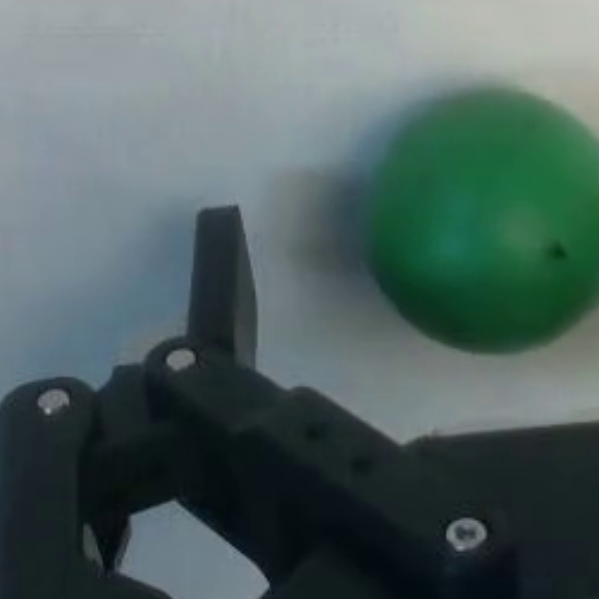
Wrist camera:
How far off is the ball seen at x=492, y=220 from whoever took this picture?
22.5 centimetres from the camera.

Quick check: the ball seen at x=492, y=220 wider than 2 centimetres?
yes

